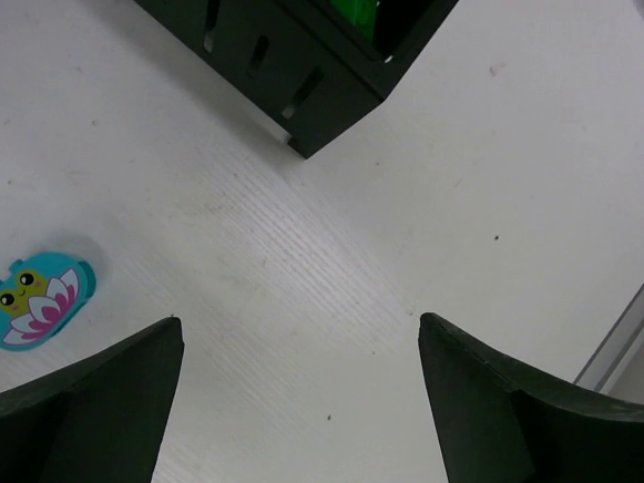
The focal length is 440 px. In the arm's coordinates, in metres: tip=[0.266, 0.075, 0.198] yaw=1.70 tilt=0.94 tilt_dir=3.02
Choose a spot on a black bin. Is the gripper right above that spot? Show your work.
Black bin: at (293, 54)
Spot straight below the gripper: (231, 303)
Error right in the image ~ 0.016 m
Error up in the image ~ 0.128 m
Image right, in the arm's axes = (cos(yaw), sin(yaw)) = (cos(1.70), sin(1.70)) = (-0.129, 0.992)
Image up, in the arm's axes = (-sin(yaw), cos(yaw)) = (-0.992, -0.129)
Move = error right * image right + error up * image up = 0.016 * (-0.129, 0.992) + 0.128 * (-0.992, -0.129) = (-0.129, -0.001) m
New position = tip + move = (0.266, 0.075) + (-0.129, -0.001) = (0.137, 0.074) m
Distance to move = sqrt((-0.129)**2 + (-0.001)**2) = 0.129 m
Lined up (within 0.02 m)? 0.129 >= 0.02, so no
